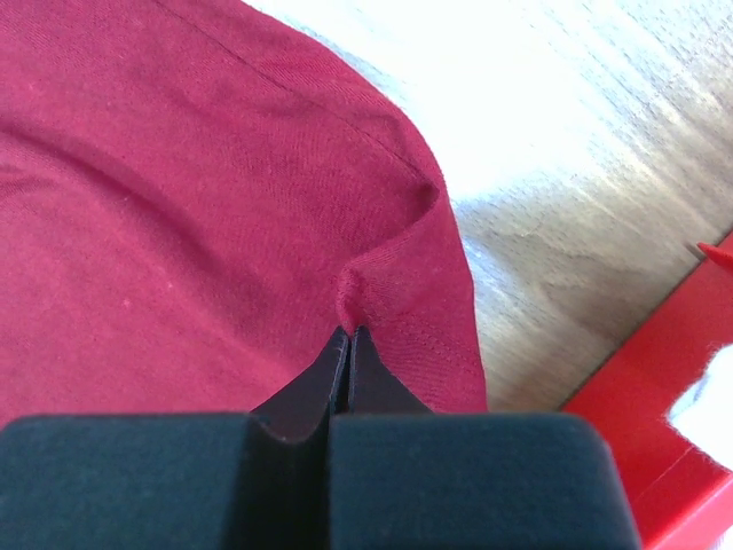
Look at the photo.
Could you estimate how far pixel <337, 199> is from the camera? about 15.7 cm
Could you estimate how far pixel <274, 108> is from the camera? about 14.5 cm
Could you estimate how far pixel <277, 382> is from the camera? about 17.8 cm
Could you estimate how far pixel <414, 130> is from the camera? about 14.9 cm
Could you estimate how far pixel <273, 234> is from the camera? about 16.1 cm
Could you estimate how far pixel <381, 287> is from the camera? about 16.5 cm
